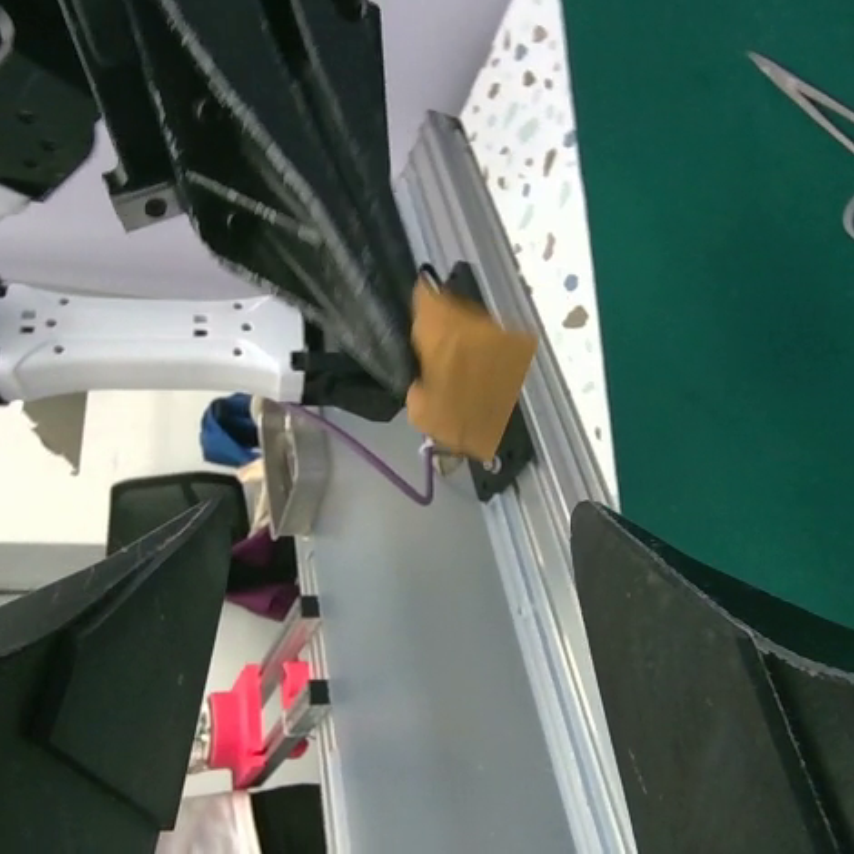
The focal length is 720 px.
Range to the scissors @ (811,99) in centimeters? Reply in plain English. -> Looks like 30.3 centimetres.
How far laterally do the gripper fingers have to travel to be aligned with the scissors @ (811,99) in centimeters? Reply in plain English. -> It comes to 17.4 centimetres to the right.
